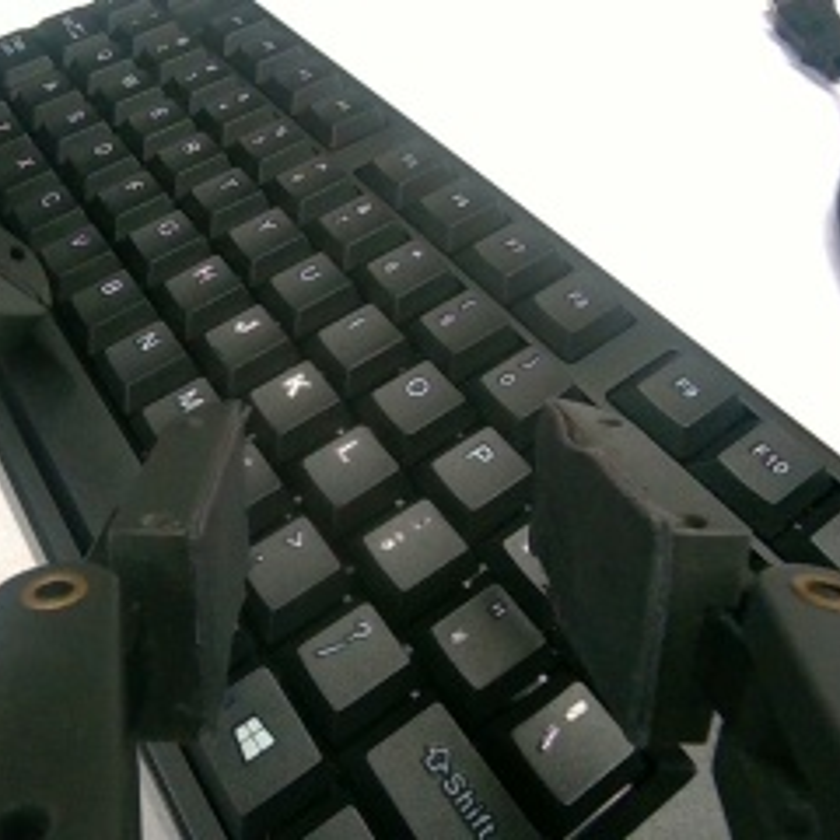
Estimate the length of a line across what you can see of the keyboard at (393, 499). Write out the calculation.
Physical span ≈ 13.1 cm
Edge pixels: (164, 788), (586, 257)
Apparent span = √((586 - 164)² + (788 - 257)²) = 678 px
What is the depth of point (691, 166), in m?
0.211
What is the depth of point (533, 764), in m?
0.108
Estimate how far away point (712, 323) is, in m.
0.179
